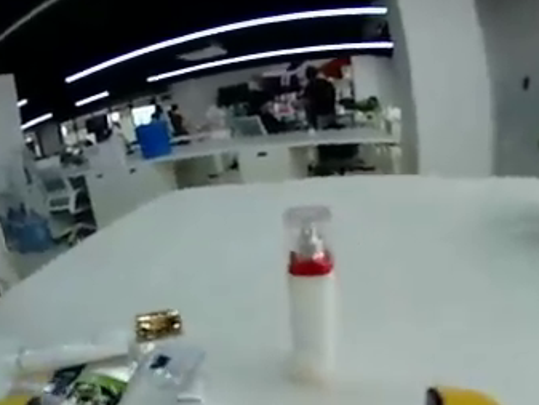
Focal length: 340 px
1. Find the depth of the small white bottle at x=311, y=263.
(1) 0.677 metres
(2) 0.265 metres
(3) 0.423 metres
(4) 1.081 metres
2
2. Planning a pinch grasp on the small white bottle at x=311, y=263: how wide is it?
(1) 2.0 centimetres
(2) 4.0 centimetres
2
